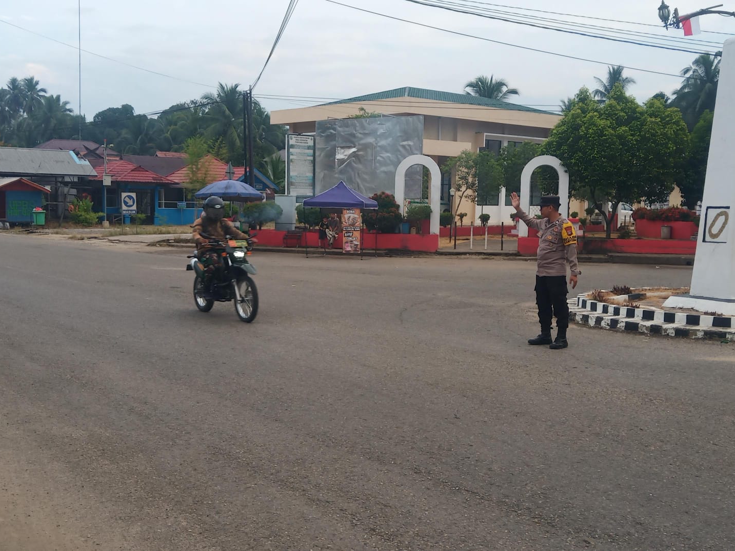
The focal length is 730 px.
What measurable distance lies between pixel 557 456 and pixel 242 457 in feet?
6.76

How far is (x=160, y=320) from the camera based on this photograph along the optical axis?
33.2ft

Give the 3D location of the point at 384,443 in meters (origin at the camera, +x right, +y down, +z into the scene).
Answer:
(0.12, 1.16, 5.02)

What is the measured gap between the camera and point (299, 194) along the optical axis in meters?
33.7

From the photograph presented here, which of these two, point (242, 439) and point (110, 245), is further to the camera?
point (110, 245)

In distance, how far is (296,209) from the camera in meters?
31.2

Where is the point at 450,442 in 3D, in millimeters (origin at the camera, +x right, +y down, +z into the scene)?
(572, 1155, 5053)

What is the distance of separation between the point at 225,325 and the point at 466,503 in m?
6.25

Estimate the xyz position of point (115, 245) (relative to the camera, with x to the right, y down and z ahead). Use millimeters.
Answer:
(-10252, -1230, 29677)

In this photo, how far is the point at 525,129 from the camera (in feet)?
152

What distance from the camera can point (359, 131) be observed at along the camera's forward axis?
3275 centimetres

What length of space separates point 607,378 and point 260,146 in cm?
5128

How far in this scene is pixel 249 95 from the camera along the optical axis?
3103cm

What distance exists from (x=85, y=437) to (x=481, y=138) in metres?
40.7

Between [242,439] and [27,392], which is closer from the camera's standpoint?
[242,439]

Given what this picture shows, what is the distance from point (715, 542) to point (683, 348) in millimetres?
5609

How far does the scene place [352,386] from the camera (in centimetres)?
656

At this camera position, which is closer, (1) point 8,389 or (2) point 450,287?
(1) point 8,389

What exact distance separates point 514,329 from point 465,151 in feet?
75.9

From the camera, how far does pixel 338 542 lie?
11.8ft

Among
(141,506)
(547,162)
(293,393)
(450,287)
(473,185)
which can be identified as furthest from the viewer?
(473,185)

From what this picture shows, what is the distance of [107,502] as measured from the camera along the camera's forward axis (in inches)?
161

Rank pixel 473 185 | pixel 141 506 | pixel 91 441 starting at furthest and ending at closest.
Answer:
pixel 473 185, pixel 91 441, pixel 141 506
